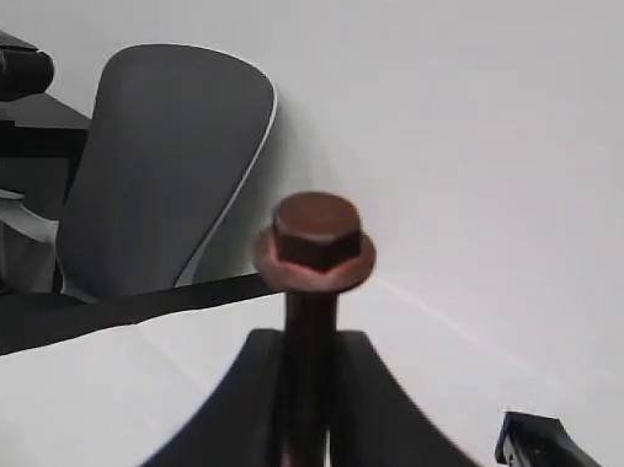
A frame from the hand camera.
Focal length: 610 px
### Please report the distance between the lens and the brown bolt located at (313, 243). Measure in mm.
about 89 mm

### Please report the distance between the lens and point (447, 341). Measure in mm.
about 777 mm

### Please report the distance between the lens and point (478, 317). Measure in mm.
about 812 mm

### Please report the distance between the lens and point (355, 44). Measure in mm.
about 896 mm

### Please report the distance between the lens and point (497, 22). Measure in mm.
about 752 mm

